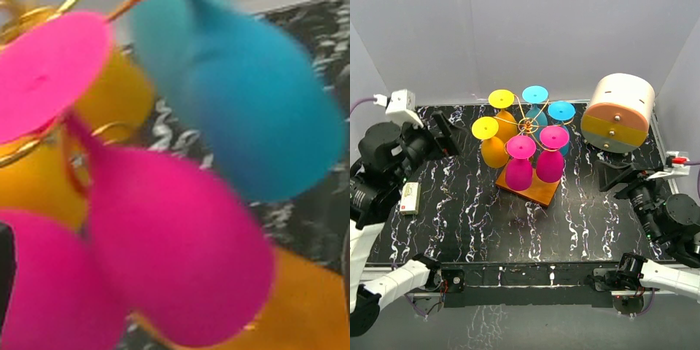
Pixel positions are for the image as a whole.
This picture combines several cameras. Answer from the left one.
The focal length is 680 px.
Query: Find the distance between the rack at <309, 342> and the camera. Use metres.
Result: Roughly 0.509 metres.
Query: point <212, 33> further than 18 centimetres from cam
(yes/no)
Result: Yes.
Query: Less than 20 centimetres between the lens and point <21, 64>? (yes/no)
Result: No.
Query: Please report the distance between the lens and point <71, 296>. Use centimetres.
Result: Looks like 37.2 centimetres.
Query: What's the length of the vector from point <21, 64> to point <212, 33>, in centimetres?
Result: My estimate is 11.2 centimetres.
